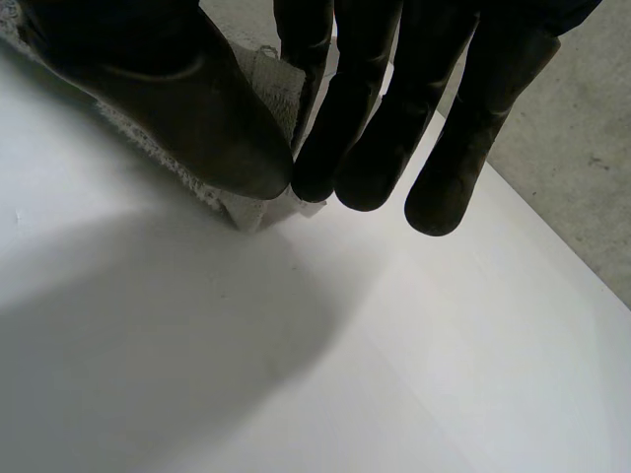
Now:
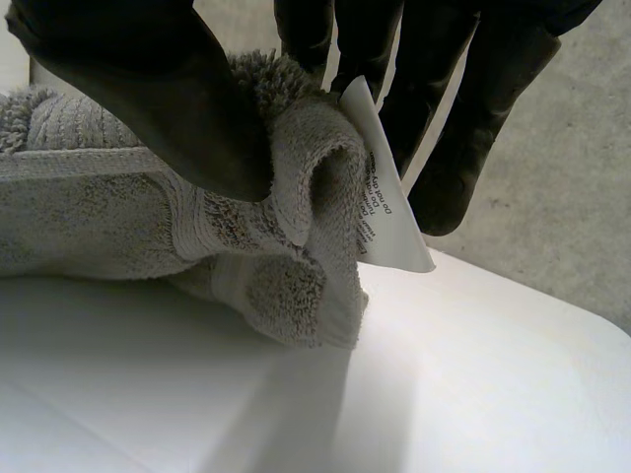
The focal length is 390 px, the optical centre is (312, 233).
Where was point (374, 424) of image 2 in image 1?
[374, 256]
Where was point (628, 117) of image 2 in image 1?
out of view
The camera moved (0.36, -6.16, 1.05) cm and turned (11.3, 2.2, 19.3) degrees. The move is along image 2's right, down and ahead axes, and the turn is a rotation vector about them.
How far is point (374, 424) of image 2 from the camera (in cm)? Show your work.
Match in image 1: (374, 256)
Lens distortion: small
With the camera's turn undone = (374, 256) rotated by (-11.3, -2.2, -19.3) degrees = (378, 313)
Disparity in y = 313 − 424 = -111 px
Pixels from centre = 313 − 233 = 80 px
Depth = (focal length × move down − pixels from centre × move ahead) ÷ disparity = (390 × (-6.16) − 80 × 1.05) ÷ (-111) = (-2402.4 − 84) ÷ (-111) = -2486.4 ÷ (-111) = 22.4 cm
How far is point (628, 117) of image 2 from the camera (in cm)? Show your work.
Match in image 1: out of view, so can't triangulate
Depth by eye ≈ 47.7 cm
